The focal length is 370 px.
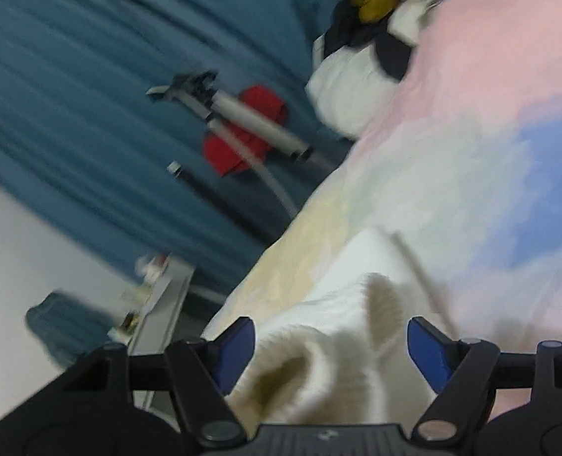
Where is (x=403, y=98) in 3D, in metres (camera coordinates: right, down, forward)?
(0.147, -0.161, 0.418)

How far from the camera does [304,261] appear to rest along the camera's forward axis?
48.7cm

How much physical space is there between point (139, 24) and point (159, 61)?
19.4 centimetres

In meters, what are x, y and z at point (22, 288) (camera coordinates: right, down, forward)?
(-1.504, 0.325, 1.721)

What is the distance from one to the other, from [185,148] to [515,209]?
1.55 meters

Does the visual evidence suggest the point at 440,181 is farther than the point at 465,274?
Yes

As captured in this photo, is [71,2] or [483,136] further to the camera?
[71,2]

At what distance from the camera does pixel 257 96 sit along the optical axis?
134.9 cm

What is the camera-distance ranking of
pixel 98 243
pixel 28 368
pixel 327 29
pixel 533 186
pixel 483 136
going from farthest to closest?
pixel 98 243 → pixel 28 368 → pixel 327 29 → pixel 483 136 → pixel 533 186

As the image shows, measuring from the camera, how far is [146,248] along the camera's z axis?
77.90 inches

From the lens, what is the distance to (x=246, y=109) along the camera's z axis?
1.23 metres

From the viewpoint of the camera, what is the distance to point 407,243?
31.3 centimetres

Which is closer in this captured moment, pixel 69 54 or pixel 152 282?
pixel 69 54

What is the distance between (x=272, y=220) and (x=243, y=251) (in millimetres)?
347

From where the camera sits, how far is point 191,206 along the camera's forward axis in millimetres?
1773

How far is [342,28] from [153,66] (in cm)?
84.3

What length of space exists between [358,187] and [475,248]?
20.7 cm

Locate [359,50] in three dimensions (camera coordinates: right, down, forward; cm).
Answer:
(20.3, -49.4, 92.5)

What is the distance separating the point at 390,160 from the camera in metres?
0.39

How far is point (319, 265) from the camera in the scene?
1.464ft

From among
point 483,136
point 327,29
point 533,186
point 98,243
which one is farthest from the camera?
point 98,243

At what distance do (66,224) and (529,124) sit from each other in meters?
2.33

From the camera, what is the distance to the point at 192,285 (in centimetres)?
195.0
